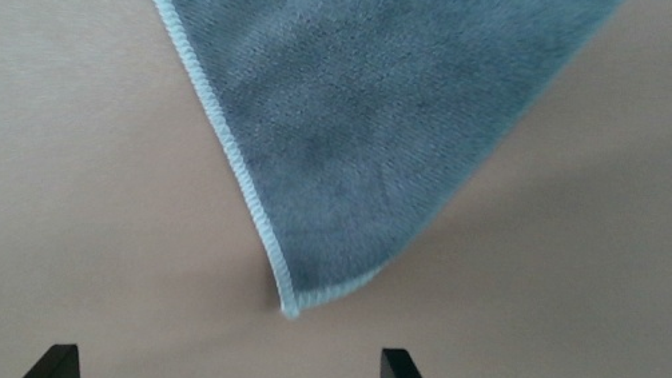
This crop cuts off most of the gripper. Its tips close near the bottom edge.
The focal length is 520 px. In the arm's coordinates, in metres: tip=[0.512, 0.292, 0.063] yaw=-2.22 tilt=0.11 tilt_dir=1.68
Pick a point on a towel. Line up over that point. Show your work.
Towel: at (370, 8)
Going straight down, the gripper lands at: (254, 279)
Offset right in the image ≈ 0.047 m
Offset up in the image ≈ 0.113 m
Image right, in the arm's axes = (cos(yaw), sin(yaw)) = (cos(-2.22), sin(-2.22)) = (-0.605, -0.797)
Image up, in the arm's axes = (-sin(yaw), cos(yaw)) = (0.797, -0.605)
Move = offset right × image right + offset up × image up = 0.047 × (-0.605, -0.797) + 0.113 × (0.797, -0.605) = (0.062, -0.106) m
New position = tip + move = (0.512, 0.292) + (0.062, -0.106) = (0.574, 0.186) m
Length of the move = √(0.062² + (-0.106)²) = 0.123 m
Lined up to begin with (within 0.02 m)? 0.123 ≥ 0.02, so no
